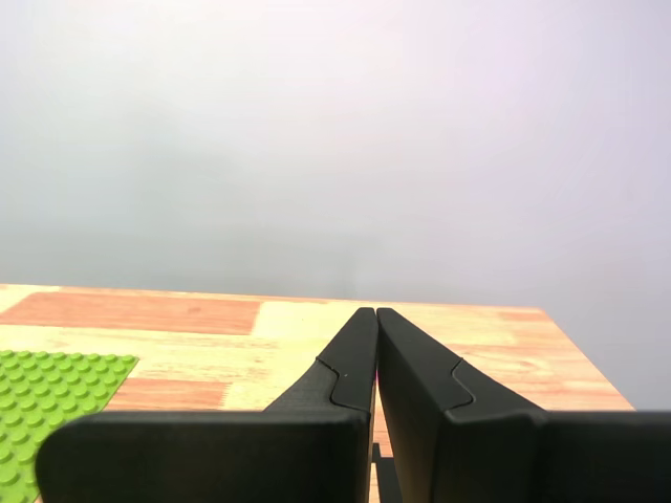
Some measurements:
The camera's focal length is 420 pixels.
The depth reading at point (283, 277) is 1063 mm.
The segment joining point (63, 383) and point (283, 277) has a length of 710 mm.
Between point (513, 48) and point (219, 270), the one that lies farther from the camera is point (219, 270).
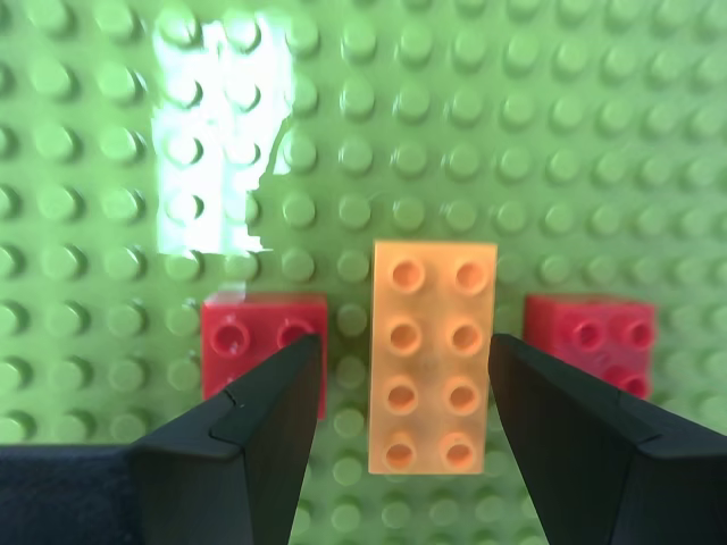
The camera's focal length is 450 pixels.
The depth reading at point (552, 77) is 135 mm.
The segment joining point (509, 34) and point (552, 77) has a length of 18 mm.
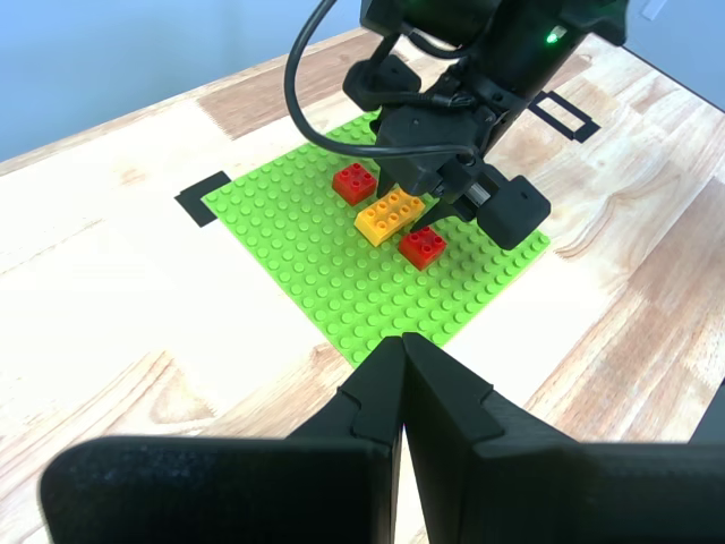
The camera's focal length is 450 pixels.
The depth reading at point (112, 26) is 864 mm.
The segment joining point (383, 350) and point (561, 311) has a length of 380 mm.
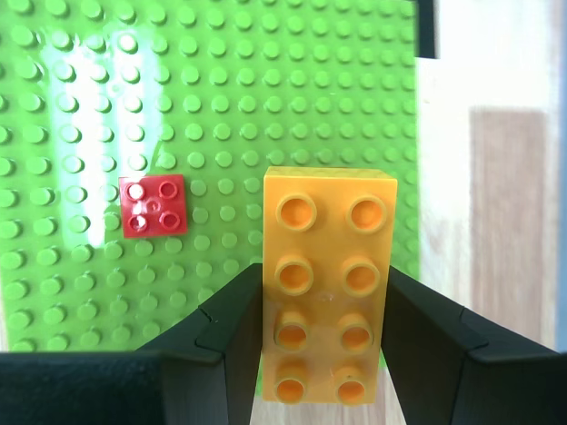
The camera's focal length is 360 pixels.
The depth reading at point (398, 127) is 250 mm.
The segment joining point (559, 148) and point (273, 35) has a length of 254 mm.
